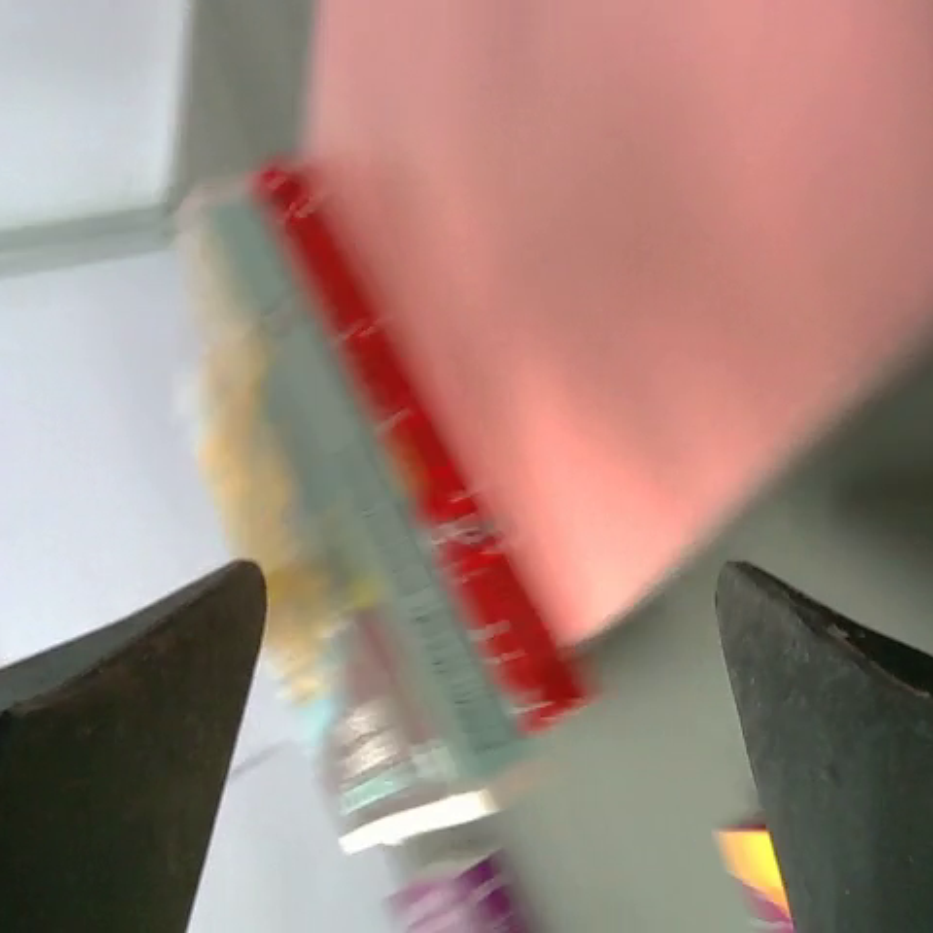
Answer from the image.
How should the gripper move sideways to line up with the pink board at (749, 173): to the left or to the right?
right

is the red-spined book at (523, 656) down or up from the pink board at (749, 173) in the frame
down

right or left: where does the red-spined book at (523, 656) have to go to get to the pink board at (749, 173)?
right

hey, quick one: if someone slid the red-spined book at (523, 656) over to the pink board at (749, 173), would it be getting closer to the camera or farther from it?
closer

